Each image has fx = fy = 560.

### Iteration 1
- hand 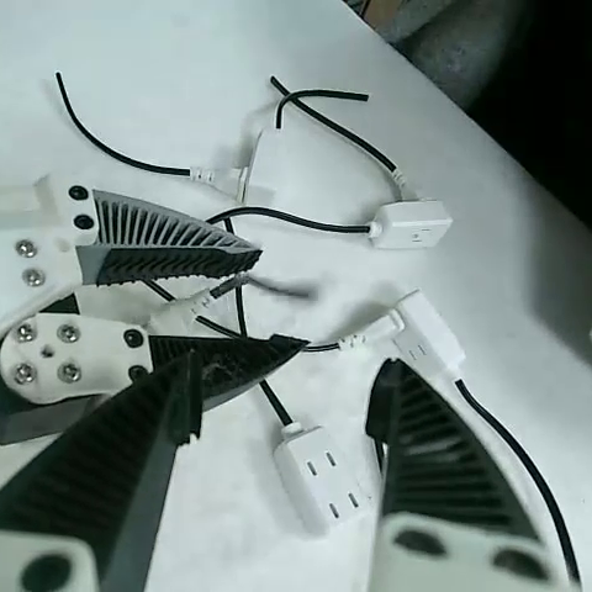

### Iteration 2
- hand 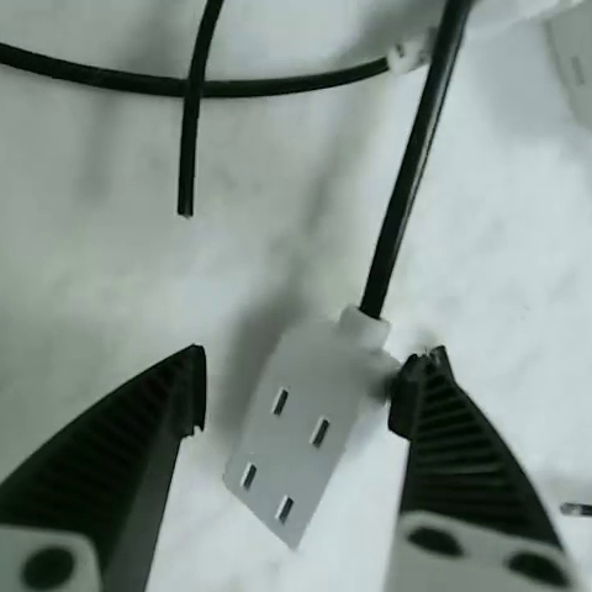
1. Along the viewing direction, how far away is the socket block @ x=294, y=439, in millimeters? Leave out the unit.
149
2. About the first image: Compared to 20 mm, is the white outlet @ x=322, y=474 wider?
yes
